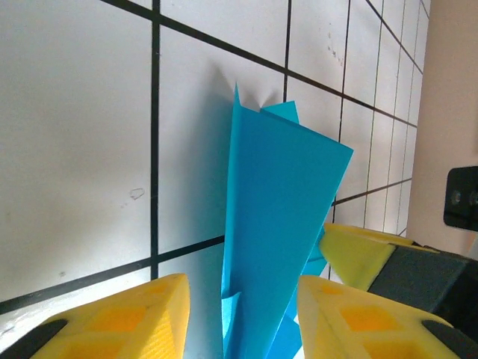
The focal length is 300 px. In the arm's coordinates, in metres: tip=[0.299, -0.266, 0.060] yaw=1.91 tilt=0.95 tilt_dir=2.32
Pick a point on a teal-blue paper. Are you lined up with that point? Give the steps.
Teal-blue paper: at (287, 168)
Spot straight below the gripper: (147, 252)
Error right in the image ≈ 0.058 m
Error up in the image ≈ 0.033 m
Image right, in the arm's axes = (cos(yaw), sin(yaw)) = (cos(1.91), sin(1.91)) = (-0.333, 0.943)
Image up, in the arm's axes = (-sin(yaw), cos(yaw)) = (-0.943, -0.333)
Move = error right × image right + error up × image up = 0.058 × (-0.333, 0.943) + 0.033 × (-0.943, -0.333) = (-0.050, 0.044) m
Goal = tip + move = (0.299, -0.266) + (-0.050, 0.044) = (0.249, -0.222) m
Length of the move = √((-0.050)² + 0.044²) = 0.067 m
Lined up (within 0.02 m)? 0.067 ≥ 0.02, so no
